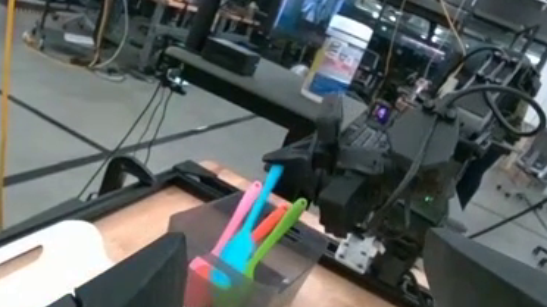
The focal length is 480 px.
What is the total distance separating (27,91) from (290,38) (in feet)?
9.125

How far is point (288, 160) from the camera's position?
57.4 cm

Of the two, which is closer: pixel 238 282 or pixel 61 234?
pixel 61 234

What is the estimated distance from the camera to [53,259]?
16.48 inches

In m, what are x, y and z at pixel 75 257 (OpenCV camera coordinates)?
(-0.181, 0.096, 0.427)

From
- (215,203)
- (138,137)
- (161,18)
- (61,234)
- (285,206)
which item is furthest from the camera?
(161,18)

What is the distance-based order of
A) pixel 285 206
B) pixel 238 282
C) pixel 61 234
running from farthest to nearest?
pixel 285 206, pixel 238 282, pixel 61 234

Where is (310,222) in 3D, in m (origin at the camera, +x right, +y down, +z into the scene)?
(0.066, 0.125, 0.858)

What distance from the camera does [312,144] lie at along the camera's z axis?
0.566m

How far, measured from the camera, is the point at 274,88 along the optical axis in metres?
1.172

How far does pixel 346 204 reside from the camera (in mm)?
501

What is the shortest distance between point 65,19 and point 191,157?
247.2 centimetres

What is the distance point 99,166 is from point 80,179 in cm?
22.8

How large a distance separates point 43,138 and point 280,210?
2481 mm

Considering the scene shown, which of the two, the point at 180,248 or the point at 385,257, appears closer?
the point at 180,248

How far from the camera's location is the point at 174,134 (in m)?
3.507

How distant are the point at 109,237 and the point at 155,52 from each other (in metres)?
4.384

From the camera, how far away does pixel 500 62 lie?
24.03 inches

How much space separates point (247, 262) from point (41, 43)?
4383 millimetres

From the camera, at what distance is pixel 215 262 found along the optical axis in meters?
0.472

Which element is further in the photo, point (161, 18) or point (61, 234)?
point (161, 18)

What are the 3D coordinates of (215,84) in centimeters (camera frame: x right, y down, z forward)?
(-13.8, -16.2, 111.8)

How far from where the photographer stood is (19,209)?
79.65 inches
